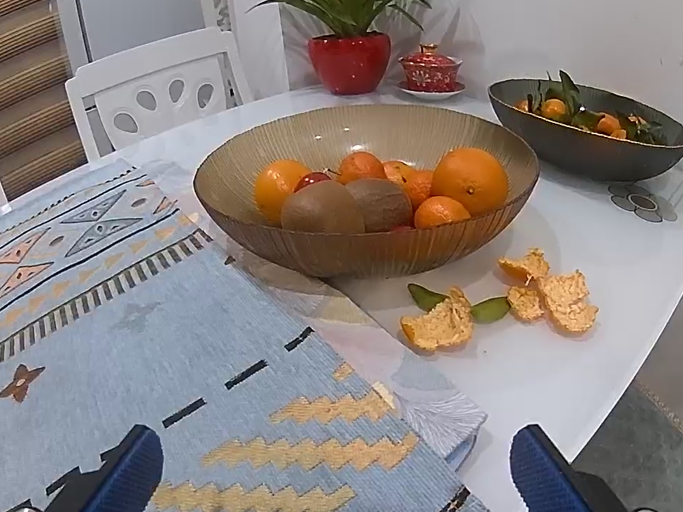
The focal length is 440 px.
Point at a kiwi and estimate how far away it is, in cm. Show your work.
Position in the image: (323, 206)
Edges: (282, 206), (359, 206)
Size in the image = 359 − 282 = 77 px
Physical size ≈ 5.1 cm
Depth = focal length × physical size / size in the image = 440 × 5.1 / 77 = 29.1 cm
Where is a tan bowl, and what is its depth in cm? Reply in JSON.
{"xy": [417, 136], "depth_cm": 41.5}
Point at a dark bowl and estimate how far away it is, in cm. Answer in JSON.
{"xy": [582, 152], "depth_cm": 37.0}
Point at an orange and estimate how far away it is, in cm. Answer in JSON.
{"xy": [468, 174], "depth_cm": 30.0}
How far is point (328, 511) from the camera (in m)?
0.176
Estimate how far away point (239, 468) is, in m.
0.194
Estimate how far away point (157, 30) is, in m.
1.023
